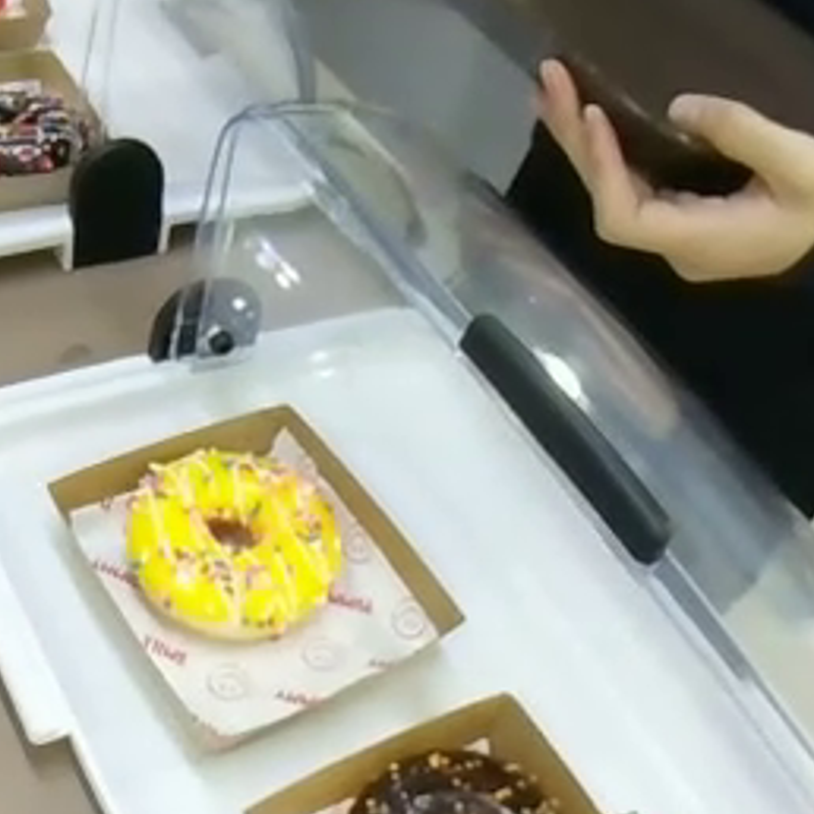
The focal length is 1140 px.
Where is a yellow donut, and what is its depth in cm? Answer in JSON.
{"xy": [235, 547], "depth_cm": 49.5}
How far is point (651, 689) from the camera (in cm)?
50.7
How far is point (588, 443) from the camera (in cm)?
31.4
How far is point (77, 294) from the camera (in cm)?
61.8
